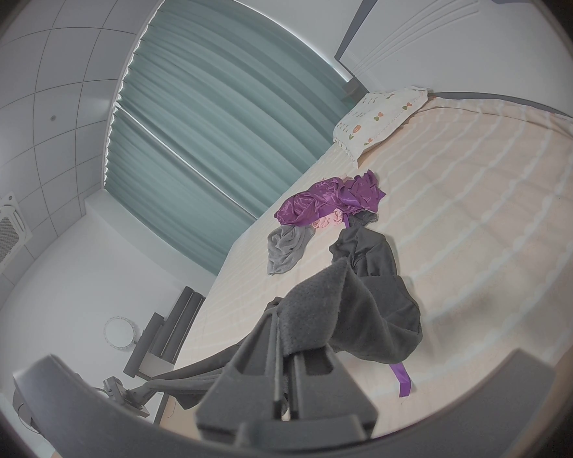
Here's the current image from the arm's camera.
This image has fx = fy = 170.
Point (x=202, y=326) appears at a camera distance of 0.9m.
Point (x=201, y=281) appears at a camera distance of 2.7m.
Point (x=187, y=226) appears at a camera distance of 2.3m.
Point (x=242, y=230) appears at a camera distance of 2.2m.
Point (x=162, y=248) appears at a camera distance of 2.5m.
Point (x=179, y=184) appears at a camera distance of 1.9m.
